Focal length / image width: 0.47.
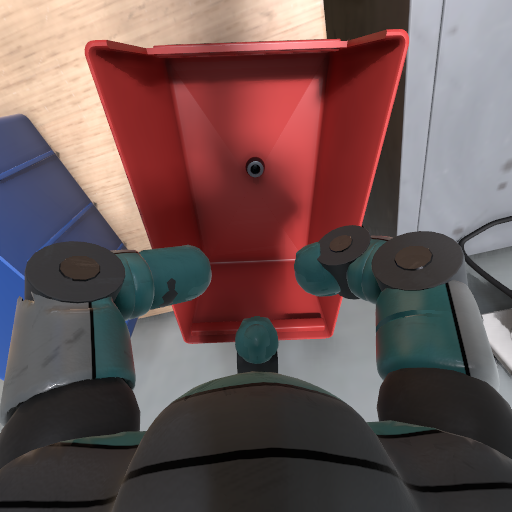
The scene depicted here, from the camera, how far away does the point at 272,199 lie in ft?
0.961

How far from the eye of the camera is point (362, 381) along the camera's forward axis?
0.256 m

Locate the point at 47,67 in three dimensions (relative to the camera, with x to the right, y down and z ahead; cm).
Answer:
(-17.9, -16.1, 21.7)

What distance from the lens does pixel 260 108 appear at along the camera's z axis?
23.7 cm

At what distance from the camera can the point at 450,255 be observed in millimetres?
67

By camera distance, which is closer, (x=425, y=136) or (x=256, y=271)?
(x=425, y=136)

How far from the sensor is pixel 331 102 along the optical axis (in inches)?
8.46

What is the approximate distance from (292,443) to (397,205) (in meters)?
0.314

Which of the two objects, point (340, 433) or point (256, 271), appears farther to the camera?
point (256, 271)

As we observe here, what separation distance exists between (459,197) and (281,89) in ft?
0.739

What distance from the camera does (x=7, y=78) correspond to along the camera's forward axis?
0.725ft

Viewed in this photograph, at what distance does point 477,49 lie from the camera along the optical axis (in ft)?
0.662

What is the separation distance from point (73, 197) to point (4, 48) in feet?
0.408

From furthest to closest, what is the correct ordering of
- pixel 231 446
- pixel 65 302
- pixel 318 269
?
pixel 318 269 > pixel 65 302 > pixel 231 446

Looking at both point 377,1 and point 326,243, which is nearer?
point 326,243

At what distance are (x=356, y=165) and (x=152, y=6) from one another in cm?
20.0

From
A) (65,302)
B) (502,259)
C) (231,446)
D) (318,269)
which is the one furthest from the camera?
(502,259)

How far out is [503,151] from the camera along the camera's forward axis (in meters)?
0.251

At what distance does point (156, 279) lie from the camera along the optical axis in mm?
85

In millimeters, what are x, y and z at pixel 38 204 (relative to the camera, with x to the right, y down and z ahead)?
(-193, -46, 224)

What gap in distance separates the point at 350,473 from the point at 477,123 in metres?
0.320

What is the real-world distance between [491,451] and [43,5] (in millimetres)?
337

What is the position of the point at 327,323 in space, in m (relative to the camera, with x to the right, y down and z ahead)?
(0.074, 0.070, 0.262)
